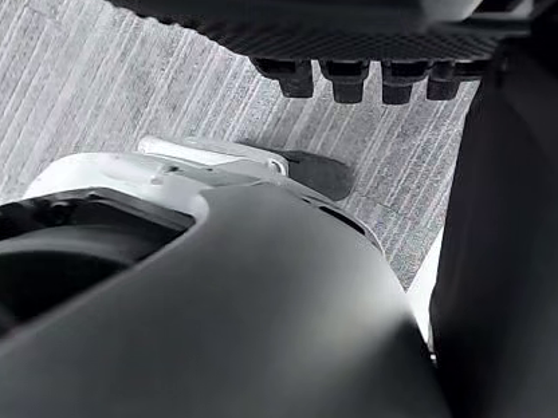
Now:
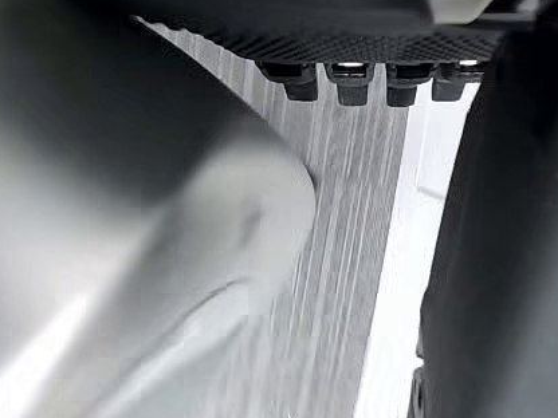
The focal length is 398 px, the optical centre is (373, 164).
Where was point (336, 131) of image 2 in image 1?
[391, 153]
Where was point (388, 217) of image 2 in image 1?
[416, 264]
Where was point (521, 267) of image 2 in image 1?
on the gripper
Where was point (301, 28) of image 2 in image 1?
on the gripper
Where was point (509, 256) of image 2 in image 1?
on the gripper
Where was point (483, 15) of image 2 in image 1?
on the gripper
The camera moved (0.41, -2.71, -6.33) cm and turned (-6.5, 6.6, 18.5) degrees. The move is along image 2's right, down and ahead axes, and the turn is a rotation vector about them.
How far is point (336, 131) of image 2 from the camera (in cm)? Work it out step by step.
Same point in image 1: (391, 153)
Lens distortion: small
With the camera's turn undone = (391, 153) rotated by (6.5, -6.6, -18.5) degrees = (334, 110)
Shift in y = 110 - 131 = -21 px
Pixels from centre = 110 - 164 = -54 px
Depth = (focal length · move down - pixels from centre · move ahead) / shift = (398 · (-2.71) - (-54) · (-6.33)) / (-21) = (-1078.58 - 341.82) / (-21) = -1420.4 / (-21) = 67.6 cm
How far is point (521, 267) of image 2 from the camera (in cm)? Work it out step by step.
Same point in image 1: it moves with the camera, so can't triangulate
Depth by eye ≈ 4.8 cm
